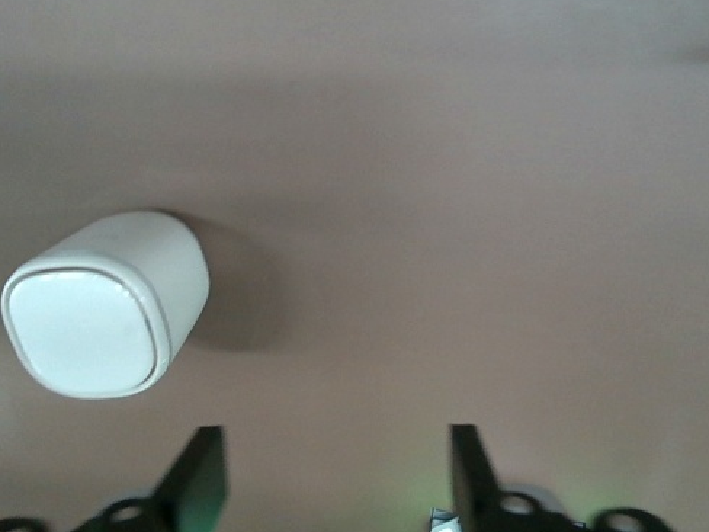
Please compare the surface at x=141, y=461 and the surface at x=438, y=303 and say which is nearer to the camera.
The surface at x=438, y=303
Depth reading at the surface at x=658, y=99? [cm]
46.3 cm
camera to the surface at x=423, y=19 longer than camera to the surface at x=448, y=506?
No
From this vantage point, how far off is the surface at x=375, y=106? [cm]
49.0 cm
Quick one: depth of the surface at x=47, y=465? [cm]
72.2 cm
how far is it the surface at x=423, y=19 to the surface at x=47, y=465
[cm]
68.8 cm
